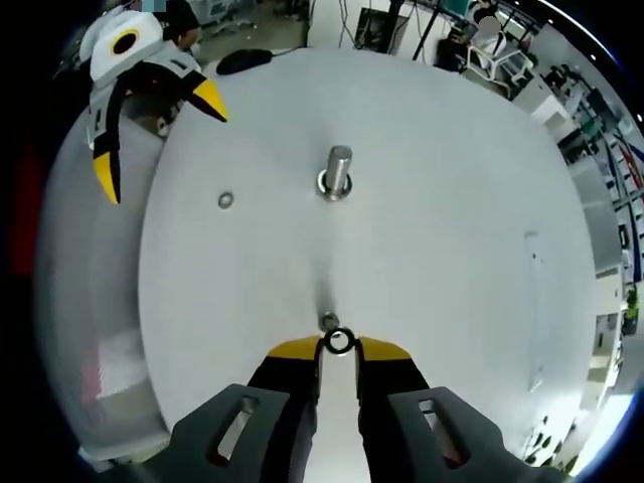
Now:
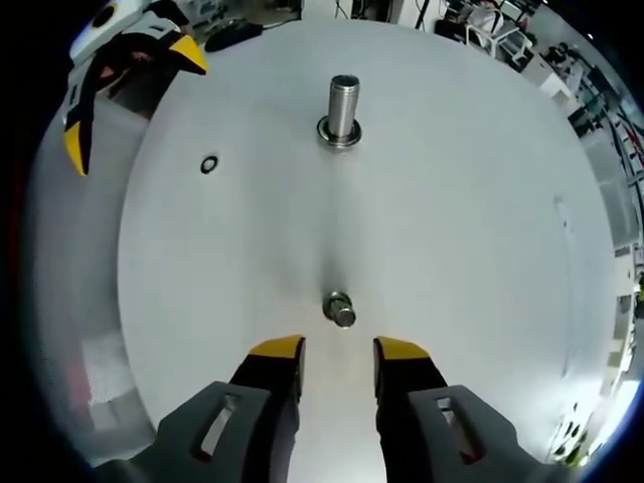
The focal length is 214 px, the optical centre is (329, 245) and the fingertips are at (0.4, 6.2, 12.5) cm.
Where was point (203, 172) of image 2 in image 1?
[220, 207]
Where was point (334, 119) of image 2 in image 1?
[330, 176]
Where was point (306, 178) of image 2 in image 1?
[306, 223]
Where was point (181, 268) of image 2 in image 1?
[201, 286]
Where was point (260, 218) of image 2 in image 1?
[269, 252]
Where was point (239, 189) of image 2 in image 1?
[252, 227]
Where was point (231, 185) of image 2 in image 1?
[244, 221]
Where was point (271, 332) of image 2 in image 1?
[276, 339]
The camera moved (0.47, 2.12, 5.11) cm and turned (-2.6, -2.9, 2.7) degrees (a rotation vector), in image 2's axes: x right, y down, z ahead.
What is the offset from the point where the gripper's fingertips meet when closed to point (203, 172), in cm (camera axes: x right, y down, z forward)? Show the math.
Same point in image 1: (220, 207)
Lens distortion: too large to triangulate
Depth by eye ≈ 16.3 cm
Right of the camera ≈ -11.5 cm
Down from the camera ≈ -6.6 cm
Offset = (right, down, depth) − fingertips = (-11.5, -6.6, 16.3) − (0.4, 6.2, 12.5) = (-11.9, -12.8, 3.8) cm
Is that point where the fingertips would close? no
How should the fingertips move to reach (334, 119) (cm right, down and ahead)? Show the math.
Same point in image 1: (330, 176)
Lens distortion: too large to triangulate
Depth by eye ≈ 13.8 cm
Right of the camera ≈ 0.4 cm
Down from the camera ≈ -9.3 cm
Offset = (right, down, depth) − fingertips = (0.4, -9.3, 13.8) − (0.4, 6.2, 12.5) = (0.0, -15.5, 1.3) cm
Is that point where the fingertips would close? no
